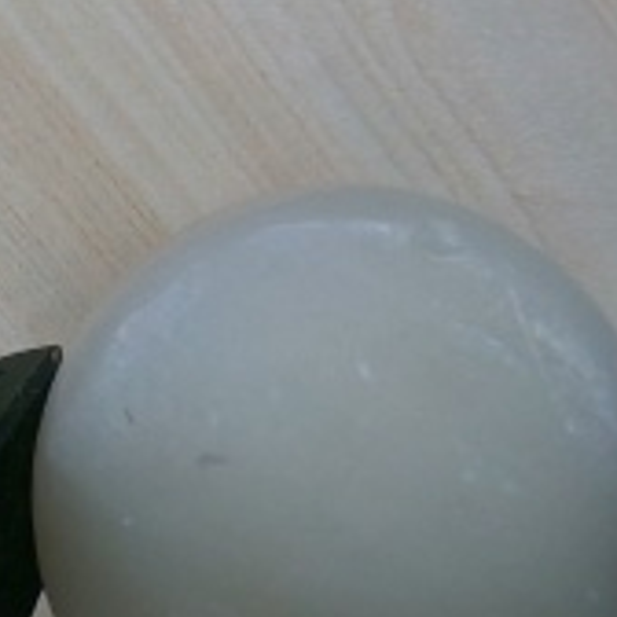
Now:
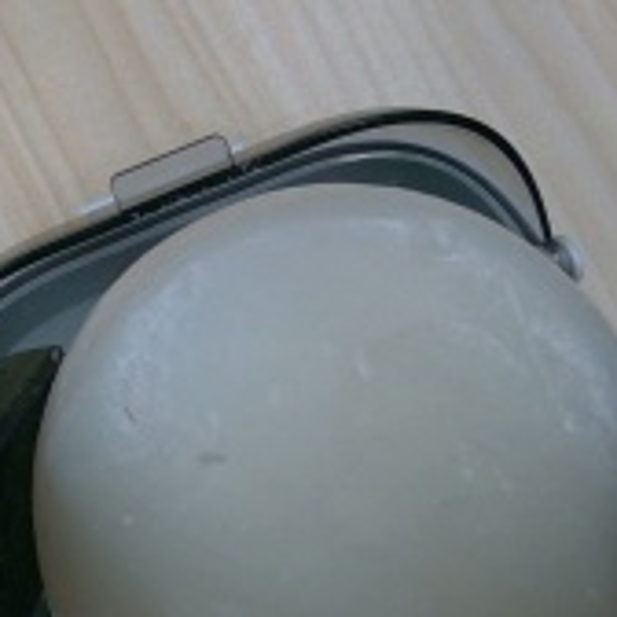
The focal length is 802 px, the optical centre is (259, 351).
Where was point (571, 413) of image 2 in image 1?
moved
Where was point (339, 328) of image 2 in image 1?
moved
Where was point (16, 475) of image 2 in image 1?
on the gripper
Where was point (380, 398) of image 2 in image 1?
moved
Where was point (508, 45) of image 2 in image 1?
out of view
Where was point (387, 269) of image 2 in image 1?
moved
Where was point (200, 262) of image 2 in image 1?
moved
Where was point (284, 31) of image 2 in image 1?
out of view
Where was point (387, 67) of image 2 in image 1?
out of view
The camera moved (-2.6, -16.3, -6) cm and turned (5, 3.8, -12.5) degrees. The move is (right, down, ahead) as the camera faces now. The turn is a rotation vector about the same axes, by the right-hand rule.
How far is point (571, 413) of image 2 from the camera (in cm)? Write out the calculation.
Same point in image 1: it moved, so can't triangulate
Depth by eye ~ 7.5 cm
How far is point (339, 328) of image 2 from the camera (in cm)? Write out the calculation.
Same point in image 1: it moved, so can't triangulate
Depth by eye ~ 7.4 cm
